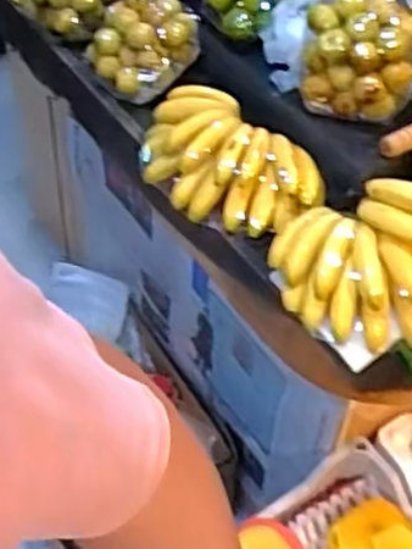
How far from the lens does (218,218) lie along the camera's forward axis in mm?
982

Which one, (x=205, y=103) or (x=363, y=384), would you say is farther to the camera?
(x=205, y=103)

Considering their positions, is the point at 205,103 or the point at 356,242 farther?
the point at 205,103

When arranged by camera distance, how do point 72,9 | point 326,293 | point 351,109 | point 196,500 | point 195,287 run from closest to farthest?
point 196,500 → point 326,293 → point 351,109 → point 72,9 → point 195,287

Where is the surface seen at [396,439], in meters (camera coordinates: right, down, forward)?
(0.285, 0.244, 1.263)

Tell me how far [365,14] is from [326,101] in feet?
0.384

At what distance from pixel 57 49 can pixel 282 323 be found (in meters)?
0.561

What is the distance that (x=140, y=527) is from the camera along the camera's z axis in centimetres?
49.4

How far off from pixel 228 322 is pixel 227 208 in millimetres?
461

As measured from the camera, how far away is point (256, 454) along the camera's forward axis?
1511mm

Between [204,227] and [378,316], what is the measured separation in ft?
0.831

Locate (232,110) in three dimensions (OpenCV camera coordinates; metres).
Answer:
(0.033, -0.209, 1.038)

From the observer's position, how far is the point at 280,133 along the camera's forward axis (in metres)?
1.017

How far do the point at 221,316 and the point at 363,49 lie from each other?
1.944 ft

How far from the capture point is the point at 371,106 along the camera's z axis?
0.984 meters

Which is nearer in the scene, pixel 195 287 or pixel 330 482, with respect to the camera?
pixel 330 482

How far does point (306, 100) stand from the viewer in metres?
1.021

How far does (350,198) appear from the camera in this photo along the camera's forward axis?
0.984m

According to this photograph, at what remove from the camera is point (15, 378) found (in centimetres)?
25.5

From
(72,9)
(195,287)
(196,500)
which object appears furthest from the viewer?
(195,287)

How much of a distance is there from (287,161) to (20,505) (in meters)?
0.767

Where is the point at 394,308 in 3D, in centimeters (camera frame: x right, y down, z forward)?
(19.7, 3.4, 87.0)

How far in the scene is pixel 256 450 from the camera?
1.501 metres
